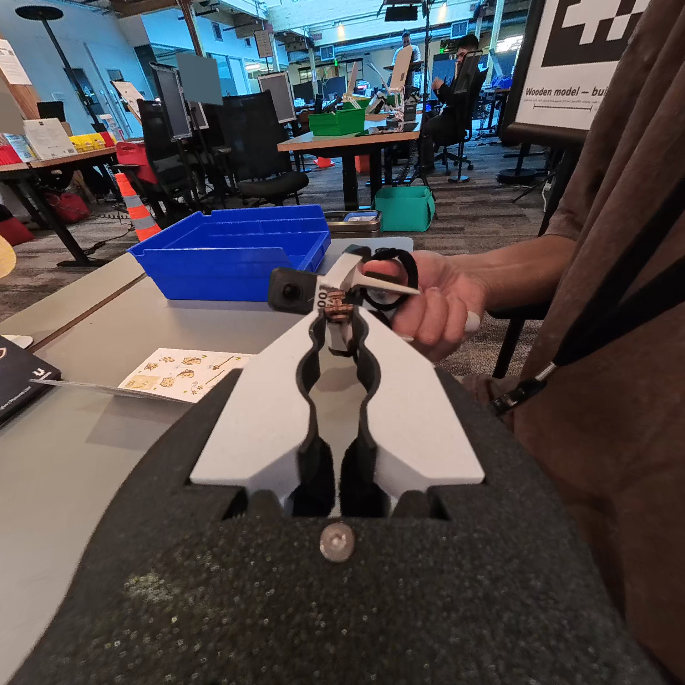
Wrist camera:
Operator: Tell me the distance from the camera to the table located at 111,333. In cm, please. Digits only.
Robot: 47.7
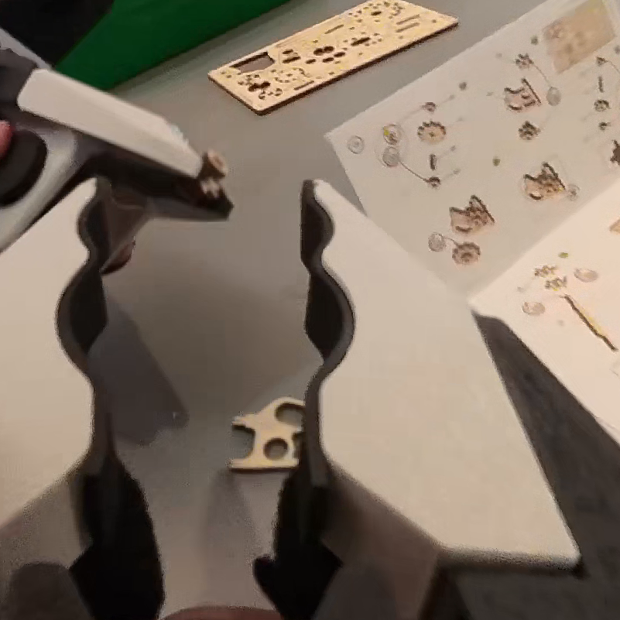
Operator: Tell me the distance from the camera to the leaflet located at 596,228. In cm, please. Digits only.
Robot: 28.7
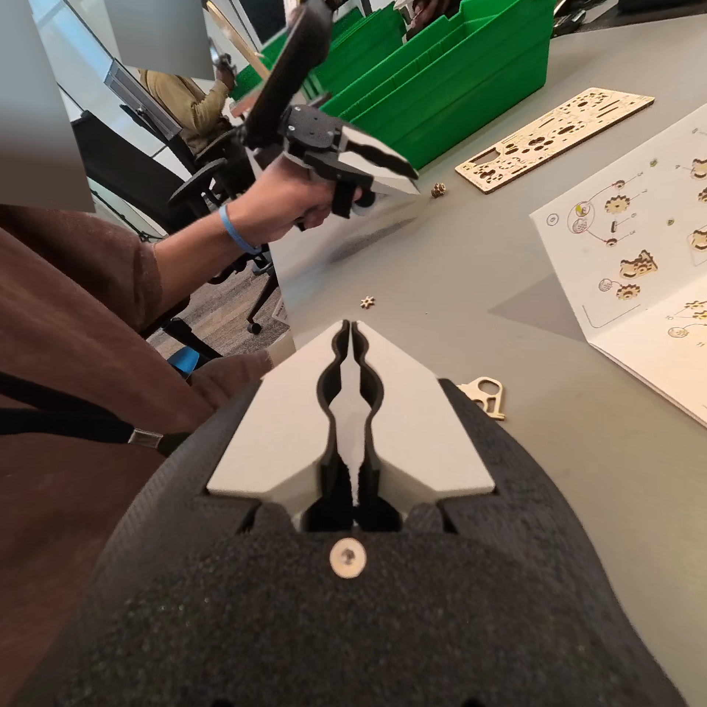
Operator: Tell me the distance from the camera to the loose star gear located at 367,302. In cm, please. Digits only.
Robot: 31.0
